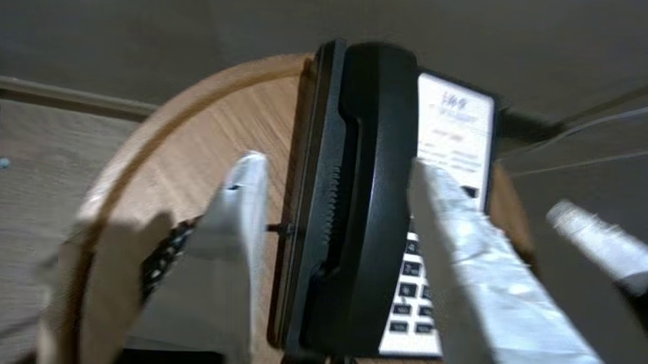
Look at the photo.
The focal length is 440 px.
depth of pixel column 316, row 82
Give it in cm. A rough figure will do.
30
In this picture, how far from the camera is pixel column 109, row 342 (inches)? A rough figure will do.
10
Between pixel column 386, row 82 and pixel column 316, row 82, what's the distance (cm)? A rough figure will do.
5
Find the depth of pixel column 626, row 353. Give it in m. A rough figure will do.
0.87
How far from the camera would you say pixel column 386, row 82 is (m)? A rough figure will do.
0.28
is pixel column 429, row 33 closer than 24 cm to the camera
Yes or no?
No.
